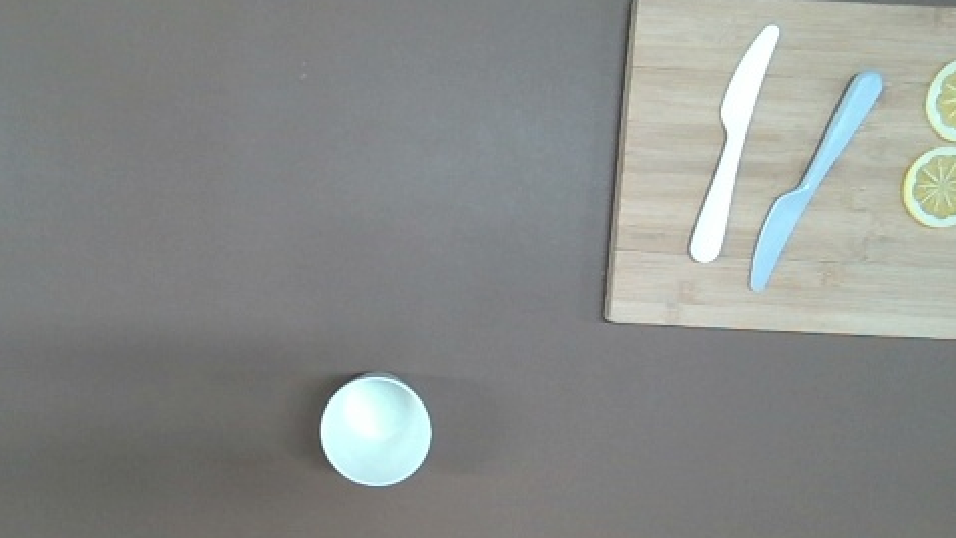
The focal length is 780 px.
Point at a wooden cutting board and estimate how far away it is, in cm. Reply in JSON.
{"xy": [858, 272], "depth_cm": 59.0}
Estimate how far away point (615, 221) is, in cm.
58.7
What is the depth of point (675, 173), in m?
0.578
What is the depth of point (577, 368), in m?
0.611
